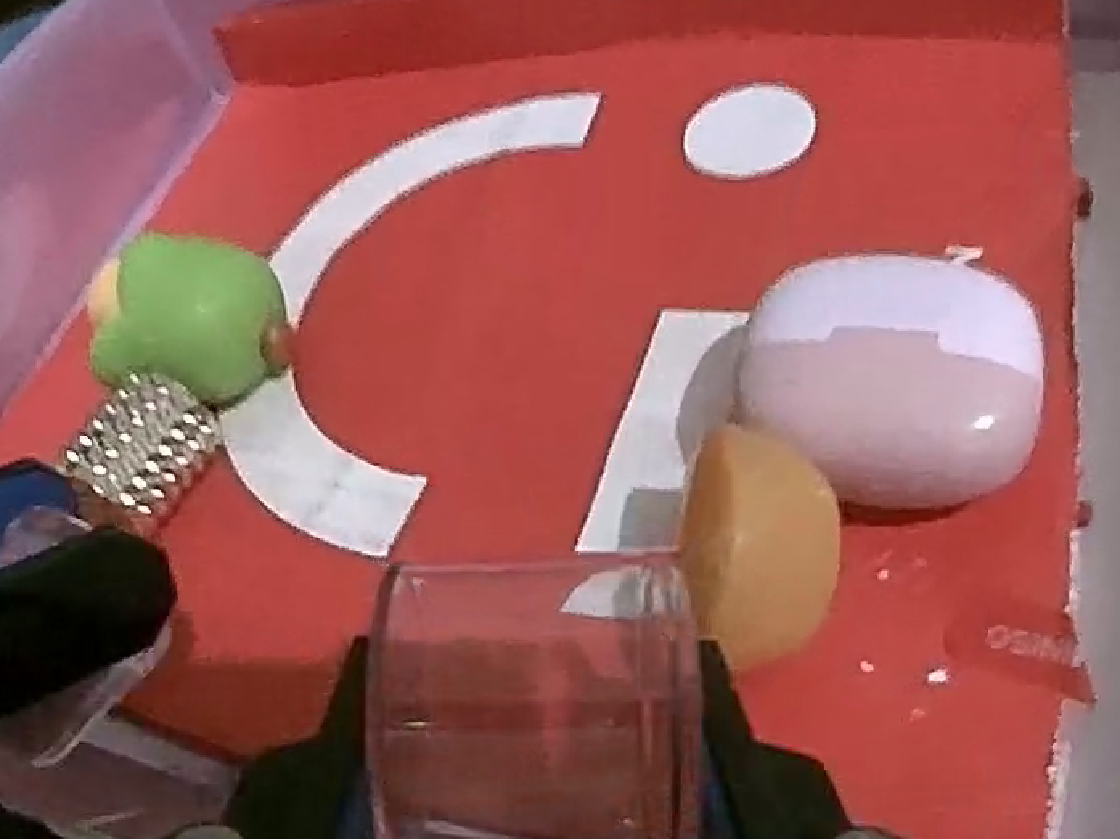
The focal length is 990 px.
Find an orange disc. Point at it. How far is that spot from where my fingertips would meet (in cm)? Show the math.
Where the fingertips would meet: at (538, 692), depth ≈ 12.9 cm
Orange disc: at (759, 539), depth ≈ 12.5 cm
Ahead = object depth − fingertip depth = 12.5 − 12.9 = -0.4 cm
Right of the fingertips ≈ 2.9 cm
Down from the fingertips ≈ -2.1 cm
Distance = √(ahead² + right² + down²) = √((-0.4)² + 2.9² + (-2.1)²) = 3.6 cm
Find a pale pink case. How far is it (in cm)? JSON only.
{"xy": [892, 399], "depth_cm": 14.0}
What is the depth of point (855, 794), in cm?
12.9
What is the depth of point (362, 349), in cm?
22.0
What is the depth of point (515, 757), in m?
0.094
